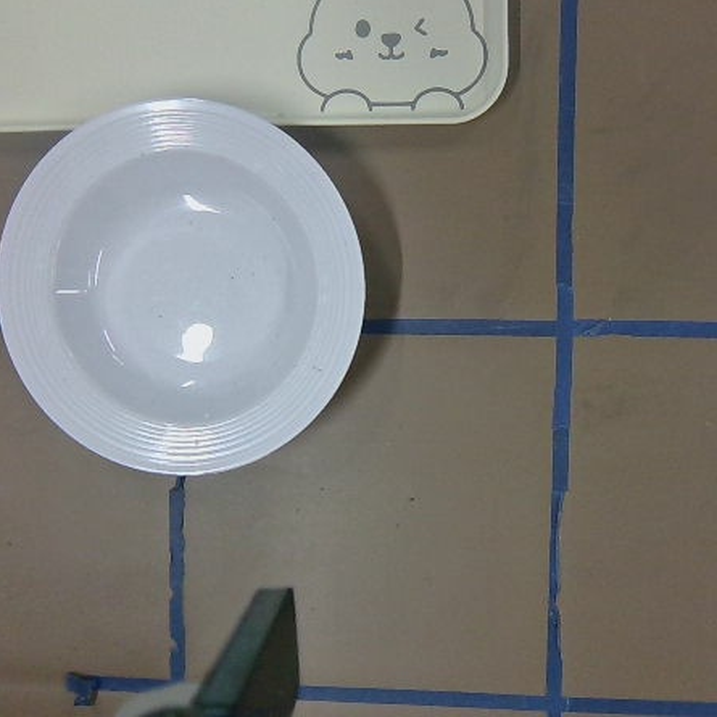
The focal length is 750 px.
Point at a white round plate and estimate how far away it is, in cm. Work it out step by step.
Pixel: (179, 277)
Edge pixels: (180, 100), (180, 472)
Size in the image = 472 - 100 = 372 px
Real size ≈ 22.1 cm
Depth = focal length * real size / size in the image = 750 * 22.1 / 372 = 44.6 cm
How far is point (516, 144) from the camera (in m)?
0.457
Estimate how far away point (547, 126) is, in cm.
45.5
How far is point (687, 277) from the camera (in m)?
0.456
